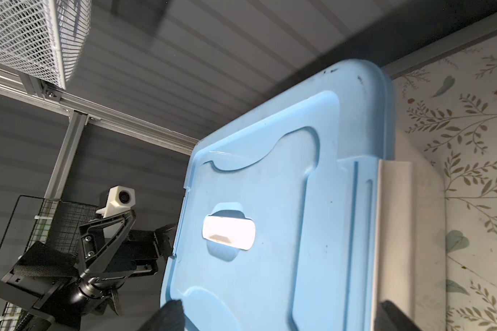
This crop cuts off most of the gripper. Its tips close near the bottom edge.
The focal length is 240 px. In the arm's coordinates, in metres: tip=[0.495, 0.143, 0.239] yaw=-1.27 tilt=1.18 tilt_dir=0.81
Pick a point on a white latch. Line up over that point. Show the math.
White latch: at (392, 257)
Going straight down, the gripper lands at: (345, 312)
Gap right in the picture ≈ 0.026 m
Gap up in the picture ≈ 0.021 m
Picture right, in the arm's axes = (cos(yaw), sin(yaw)) = (cos(-1.27), sin(-1.27)) = (0.296, -0.955)
Picture up, in the arm's axes = (-sin(yaw), cos(yaw)) = (0.955, 0.296)
Move = gap right × picture right + gap up × picture up = 0.026 × (0.296, -0.955) + 0.021 × (0.955, 0.296) = (0.028, -0.019) m
Target = tip + move = (0.495, 0.143) + (0.028, -0.019) = (0.523, 0.124) m
Distance to move = √(0.028² + (-0.019)²) = 0.034 m
Lined up already (within 0.02 m)? 0.034 ≥ 0.02, so no
